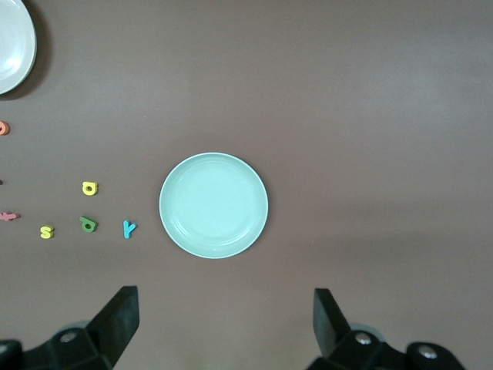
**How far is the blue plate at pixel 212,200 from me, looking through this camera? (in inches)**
Roughly 22 in from the viewpoint.

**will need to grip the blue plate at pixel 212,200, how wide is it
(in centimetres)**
Approximately 20 cm.

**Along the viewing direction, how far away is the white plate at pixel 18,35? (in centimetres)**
51 cm.

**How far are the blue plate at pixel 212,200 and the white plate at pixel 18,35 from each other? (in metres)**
Around 0.44 m, point to point.

